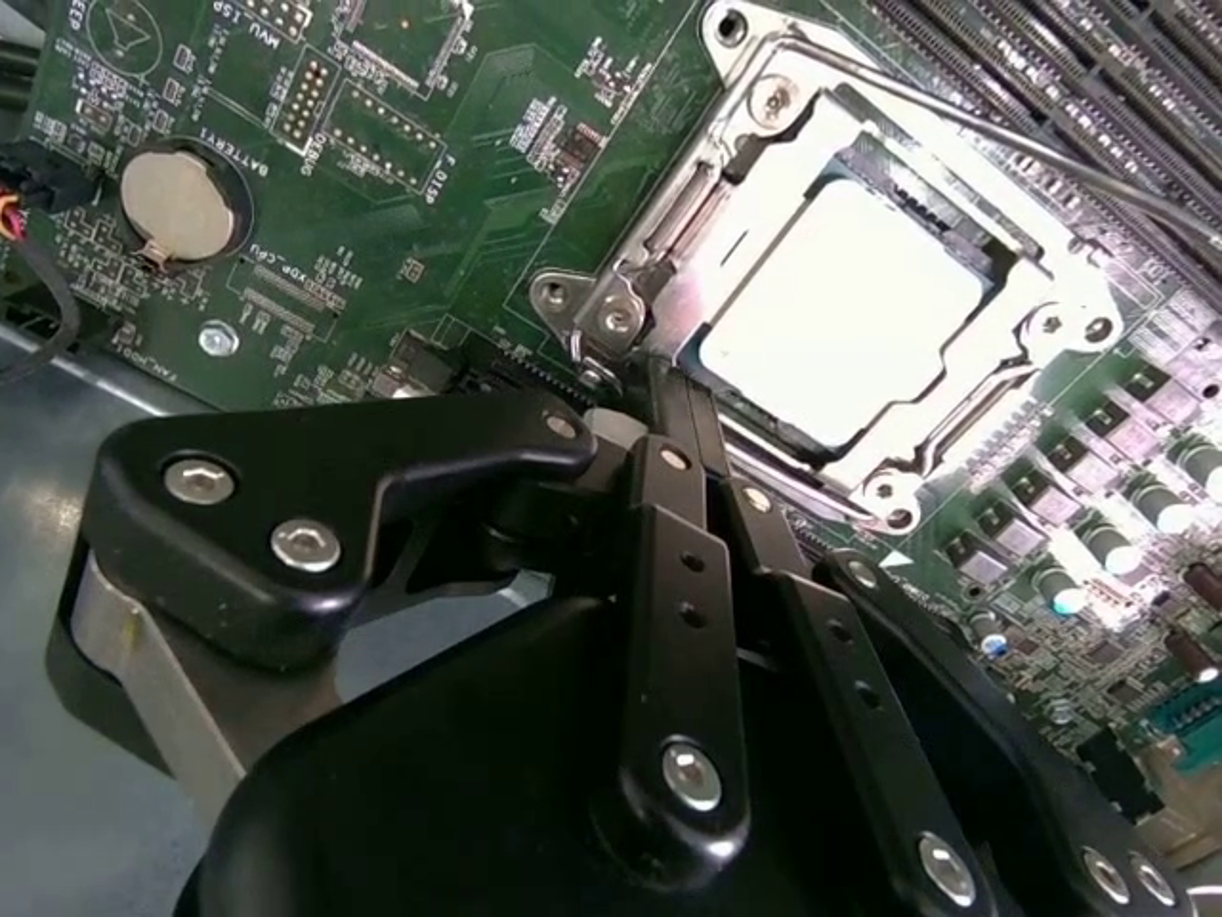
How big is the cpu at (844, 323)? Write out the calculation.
Physical size ~ 4.3 cm
Edge pixels: (772, 413), (922, 229)
Size in the image = sqrt((922 - 772)**2 + (413 - 229)**2) = 237 px
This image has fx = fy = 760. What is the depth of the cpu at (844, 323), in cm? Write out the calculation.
Depth = focal length * physical size / size in the image = 760 * 4.3 / 237 = 13.8 cm
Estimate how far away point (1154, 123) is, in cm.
13.0
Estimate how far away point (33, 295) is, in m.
0.143
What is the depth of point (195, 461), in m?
0.075
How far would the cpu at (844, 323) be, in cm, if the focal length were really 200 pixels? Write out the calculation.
Depth = focal length * physical size / size in the image = 200 * 4.3 / 237 = 3.6 cm
